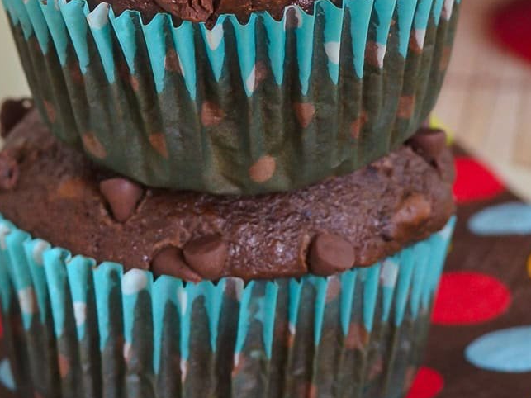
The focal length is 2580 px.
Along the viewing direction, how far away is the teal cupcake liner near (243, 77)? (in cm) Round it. 34 cm from the camera.
